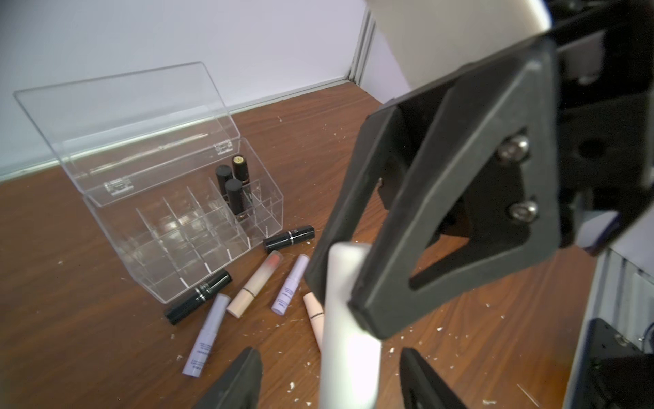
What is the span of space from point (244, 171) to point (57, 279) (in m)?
0.250

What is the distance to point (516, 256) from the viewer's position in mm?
69

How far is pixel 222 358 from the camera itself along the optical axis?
0.848 feet

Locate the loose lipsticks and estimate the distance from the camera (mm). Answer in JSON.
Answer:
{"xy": [254, 283], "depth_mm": 293}

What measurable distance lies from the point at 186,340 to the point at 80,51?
0.408 m

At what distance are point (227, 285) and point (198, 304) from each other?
0.124 feet

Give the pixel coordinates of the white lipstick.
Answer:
(348, 353)

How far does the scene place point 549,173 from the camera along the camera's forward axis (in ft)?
0.208

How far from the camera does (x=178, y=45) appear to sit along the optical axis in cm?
39.9

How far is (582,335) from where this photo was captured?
0.355 meters

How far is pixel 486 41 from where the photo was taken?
2.93 inches

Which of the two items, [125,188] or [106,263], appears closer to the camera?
[125,188]

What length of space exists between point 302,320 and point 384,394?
122 mm

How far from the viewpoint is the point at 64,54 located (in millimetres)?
321

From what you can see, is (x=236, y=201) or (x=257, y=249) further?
(x=257, y=249)

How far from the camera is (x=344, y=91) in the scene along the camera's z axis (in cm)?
65.1

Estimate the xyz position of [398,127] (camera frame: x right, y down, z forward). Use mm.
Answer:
(30, -38, 98)

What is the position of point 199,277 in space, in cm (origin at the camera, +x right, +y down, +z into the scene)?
(-16.7, 6.8, 30.1)

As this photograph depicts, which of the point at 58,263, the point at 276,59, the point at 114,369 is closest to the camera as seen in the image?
the point at 114,369
